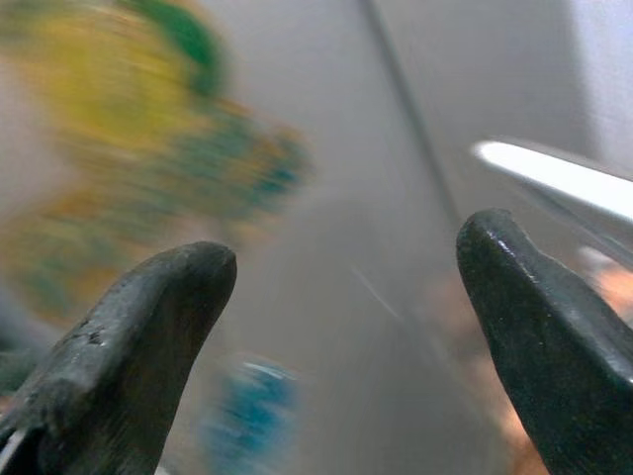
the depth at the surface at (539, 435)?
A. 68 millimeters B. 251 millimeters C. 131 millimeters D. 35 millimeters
A. 68 millimeters
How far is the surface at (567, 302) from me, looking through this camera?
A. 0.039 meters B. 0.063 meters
B. 0.063 meters
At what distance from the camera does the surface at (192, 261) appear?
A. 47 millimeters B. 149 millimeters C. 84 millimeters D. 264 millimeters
C. 84 millimeters
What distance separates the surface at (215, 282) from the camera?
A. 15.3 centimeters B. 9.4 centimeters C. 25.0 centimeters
B. 9.4 centimeters
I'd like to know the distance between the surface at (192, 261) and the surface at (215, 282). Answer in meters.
0.012 meters
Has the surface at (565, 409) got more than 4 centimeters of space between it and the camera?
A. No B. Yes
B. Yes
